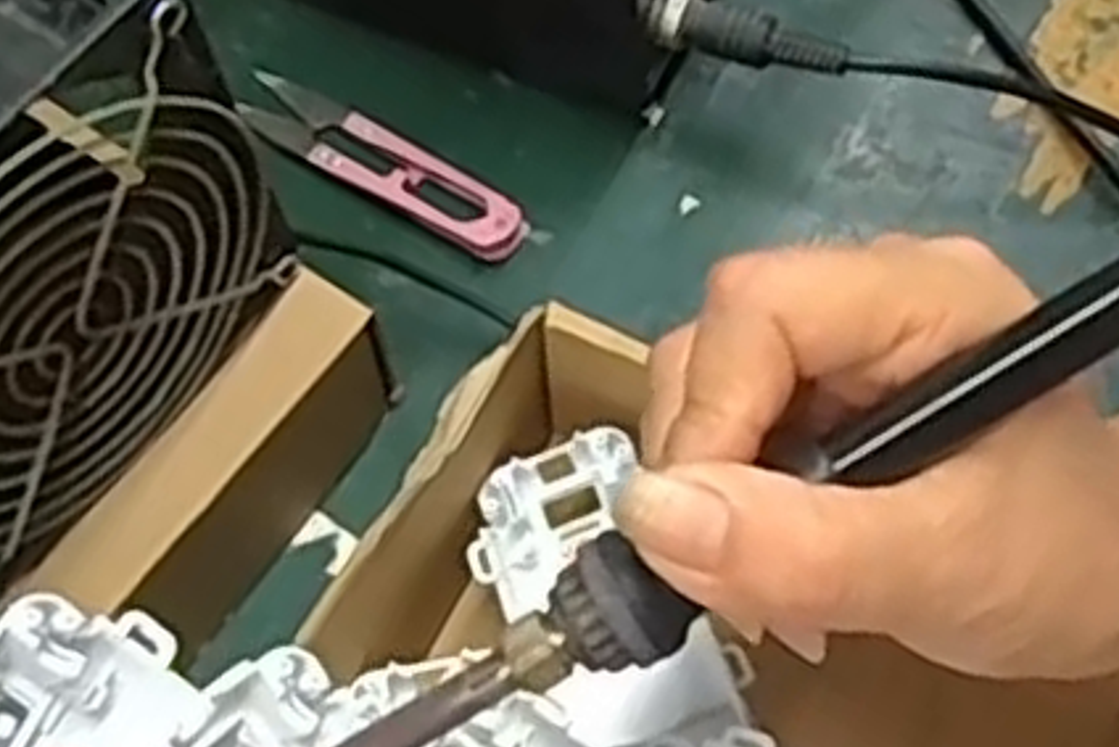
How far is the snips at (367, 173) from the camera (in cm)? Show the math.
Edges: (252, 87), (526, 239)
Physical size ≈ 9.6 cm
Size in pixels = √((526 - 252)² + (239 - 87)²) = 313 px
Focal length ≈ 1560 px
Distance = focal length · physical size / size in pixels = 1560 · 9.6 / 313 = 47.8 cm
